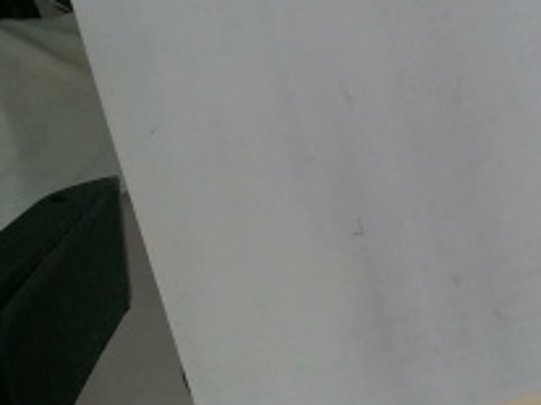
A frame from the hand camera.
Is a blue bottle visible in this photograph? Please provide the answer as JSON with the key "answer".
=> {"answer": "no"}
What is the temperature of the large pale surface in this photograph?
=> Cannot be determined from the photograph.
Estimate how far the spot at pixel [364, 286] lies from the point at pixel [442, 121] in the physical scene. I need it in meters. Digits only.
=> 0.088
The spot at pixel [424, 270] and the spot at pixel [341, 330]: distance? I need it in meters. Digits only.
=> 0.050
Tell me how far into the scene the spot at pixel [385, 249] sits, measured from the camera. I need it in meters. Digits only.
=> 0.274
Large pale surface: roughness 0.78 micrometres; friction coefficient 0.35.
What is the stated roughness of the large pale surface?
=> 0.78 micrometres
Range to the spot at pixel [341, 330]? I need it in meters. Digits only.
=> 0.279
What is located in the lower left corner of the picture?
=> It is a dark, angular object with a blackish-green tint, the exact identity of which is unclear.
